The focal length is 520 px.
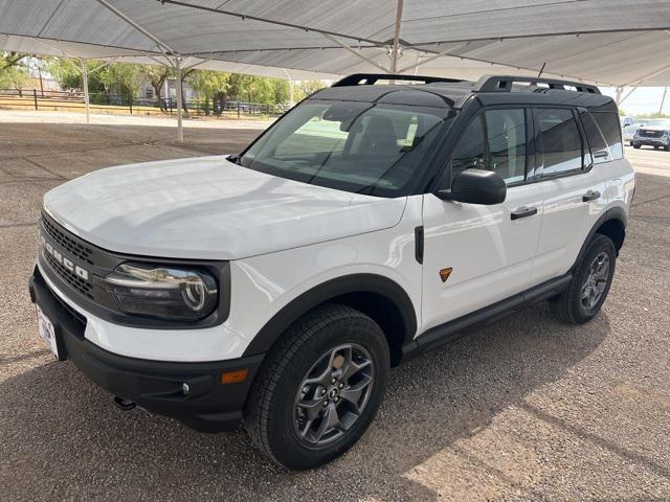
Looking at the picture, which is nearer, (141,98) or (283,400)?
(283,400)

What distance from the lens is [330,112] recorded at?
3.47m

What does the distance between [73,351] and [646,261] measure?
21.4ft

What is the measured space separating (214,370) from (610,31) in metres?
11.1

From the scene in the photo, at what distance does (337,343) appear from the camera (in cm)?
233

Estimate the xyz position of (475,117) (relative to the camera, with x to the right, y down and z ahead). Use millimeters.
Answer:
(799, -757, 2934)

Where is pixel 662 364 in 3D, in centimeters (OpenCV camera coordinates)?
(237, 82, 375)

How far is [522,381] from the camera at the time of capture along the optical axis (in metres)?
3.39

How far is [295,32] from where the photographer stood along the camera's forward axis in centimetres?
1312

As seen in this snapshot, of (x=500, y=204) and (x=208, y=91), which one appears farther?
(x=208, y=91)

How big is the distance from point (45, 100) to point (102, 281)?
4491cm

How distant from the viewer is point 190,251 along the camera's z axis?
1.94m

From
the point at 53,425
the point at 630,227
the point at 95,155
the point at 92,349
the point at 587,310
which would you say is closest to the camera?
the point at 92,349

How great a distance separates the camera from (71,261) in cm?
224

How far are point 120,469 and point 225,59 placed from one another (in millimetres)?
19526

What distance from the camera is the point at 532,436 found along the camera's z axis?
9.27ft

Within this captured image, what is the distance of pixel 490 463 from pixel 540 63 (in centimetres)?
1651

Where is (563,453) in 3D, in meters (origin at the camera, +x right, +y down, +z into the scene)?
(1.20, 1.06, 2.71)

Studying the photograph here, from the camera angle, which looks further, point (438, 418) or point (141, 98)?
point (141, 98)

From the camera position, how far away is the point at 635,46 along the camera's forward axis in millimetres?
13172

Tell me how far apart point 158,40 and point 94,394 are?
15329 mm

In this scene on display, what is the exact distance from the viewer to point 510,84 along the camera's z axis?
3342mm

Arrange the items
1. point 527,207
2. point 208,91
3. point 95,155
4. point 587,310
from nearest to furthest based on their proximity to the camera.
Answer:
point 527,207 → point 587,310 → point 95,155 → point 208,91
